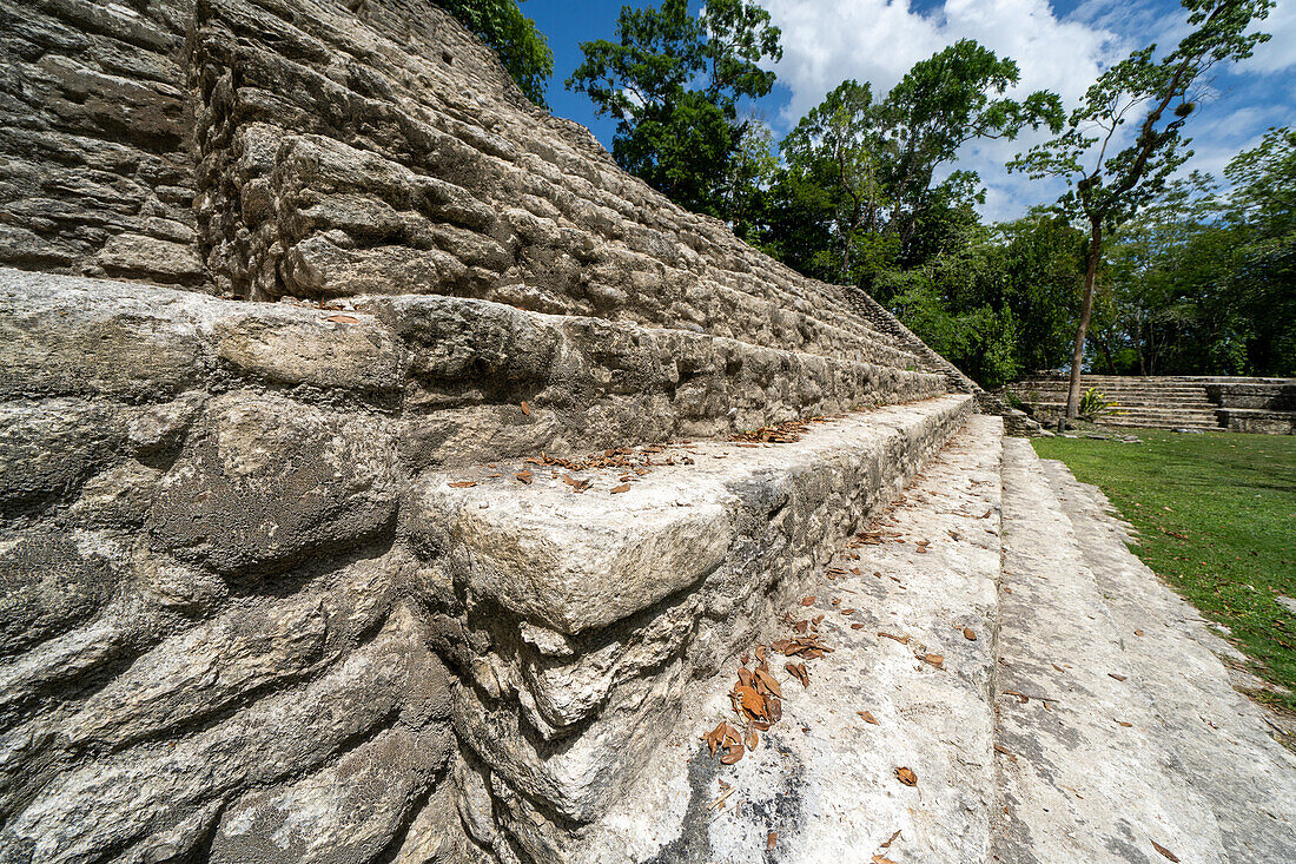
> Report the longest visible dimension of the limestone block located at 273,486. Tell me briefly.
About 422 millimeters, I think.
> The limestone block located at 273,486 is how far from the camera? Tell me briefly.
That's 892 millimeters.
